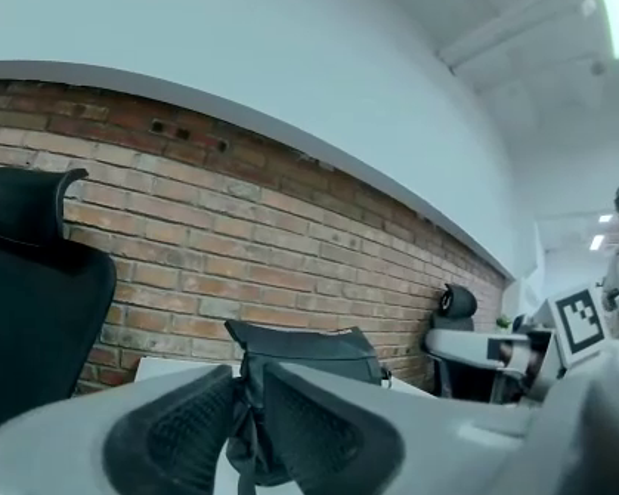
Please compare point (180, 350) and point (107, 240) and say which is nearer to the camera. Point (107, 240).
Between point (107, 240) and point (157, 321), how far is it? Approximately 0.249 metres.
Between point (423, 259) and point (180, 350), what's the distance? Approximately 1.146 metres.
